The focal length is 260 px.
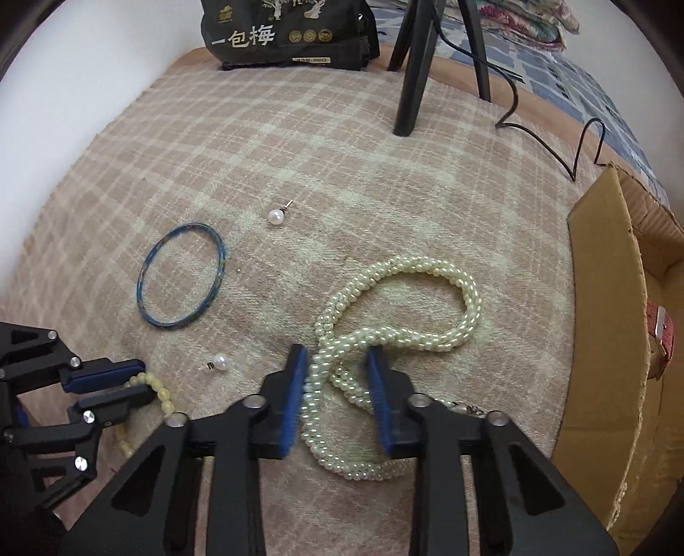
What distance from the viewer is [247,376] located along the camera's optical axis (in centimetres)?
11.3

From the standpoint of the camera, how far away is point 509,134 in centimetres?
16.4

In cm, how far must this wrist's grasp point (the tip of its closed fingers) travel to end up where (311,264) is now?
4.8

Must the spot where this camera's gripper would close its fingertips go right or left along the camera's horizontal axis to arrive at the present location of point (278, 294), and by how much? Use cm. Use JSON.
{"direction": "left", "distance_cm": 3.0}

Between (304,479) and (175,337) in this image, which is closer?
(304,479)

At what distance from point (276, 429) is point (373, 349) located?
55 mm

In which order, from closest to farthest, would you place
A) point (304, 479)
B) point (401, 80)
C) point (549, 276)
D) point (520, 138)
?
point (304, 479) < point (549, 276) < point (520, 138) < point (401, 80)

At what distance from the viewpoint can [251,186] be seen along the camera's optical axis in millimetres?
156

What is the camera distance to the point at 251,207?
0.490ft

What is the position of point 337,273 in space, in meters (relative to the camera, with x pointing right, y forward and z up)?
(0.001, 0.129, 0.005)

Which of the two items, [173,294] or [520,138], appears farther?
[520,138]

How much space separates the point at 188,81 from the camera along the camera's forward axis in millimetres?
260

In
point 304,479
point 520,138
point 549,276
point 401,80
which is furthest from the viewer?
point 401,80

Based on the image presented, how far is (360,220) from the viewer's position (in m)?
0.14

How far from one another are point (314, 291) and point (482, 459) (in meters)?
0.10

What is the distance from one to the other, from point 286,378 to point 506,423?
78 millimetres

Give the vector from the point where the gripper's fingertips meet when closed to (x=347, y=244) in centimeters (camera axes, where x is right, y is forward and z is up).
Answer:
(0.4, 0.5, 5.7)

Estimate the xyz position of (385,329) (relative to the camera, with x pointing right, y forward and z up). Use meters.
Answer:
(0.022, 0.115, -0.020)

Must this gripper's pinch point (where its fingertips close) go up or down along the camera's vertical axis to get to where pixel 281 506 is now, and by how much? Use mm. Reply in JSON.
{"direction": "down", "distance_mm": 67}

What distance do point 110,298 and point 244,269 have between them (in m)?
0.11

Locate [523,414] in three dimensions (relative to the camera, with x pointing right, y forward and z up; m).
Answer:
(0.092, 0.094, -0.064)

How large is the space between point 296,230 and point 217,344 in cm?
7.3

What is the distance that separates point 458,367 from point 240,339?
0.342 feet

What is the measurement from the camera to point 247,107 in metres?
0.20

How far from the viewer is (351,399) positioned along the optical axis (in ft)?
0.35

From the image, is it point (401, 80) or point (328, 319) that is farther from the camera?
point (401, 80)

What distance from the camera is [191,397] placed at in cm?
11.1
